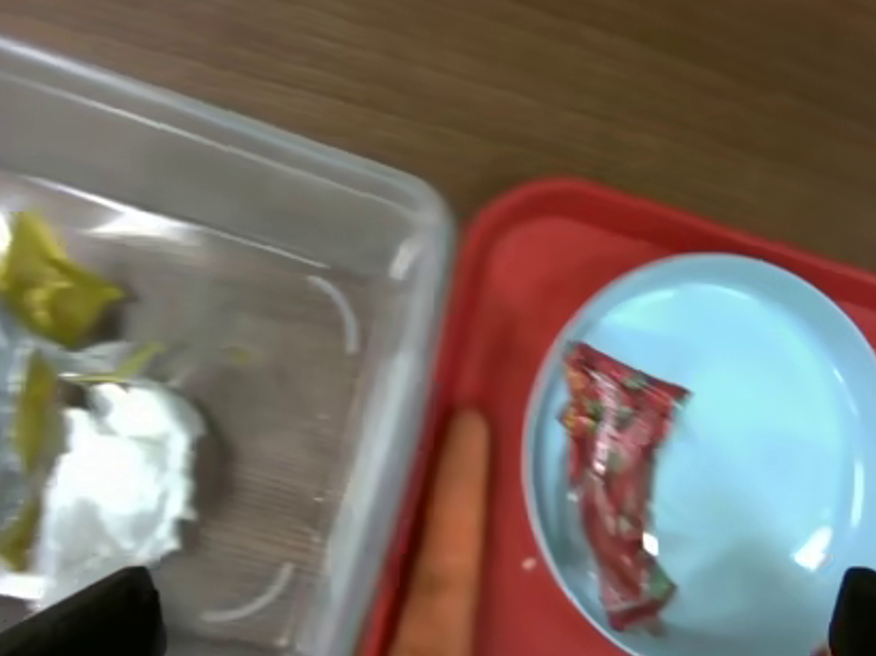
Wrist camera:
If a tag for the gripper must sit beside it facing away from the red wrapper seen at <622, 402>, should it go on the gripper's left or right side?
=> left
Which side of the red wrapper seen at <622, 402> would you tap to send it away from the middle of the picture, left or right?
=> left
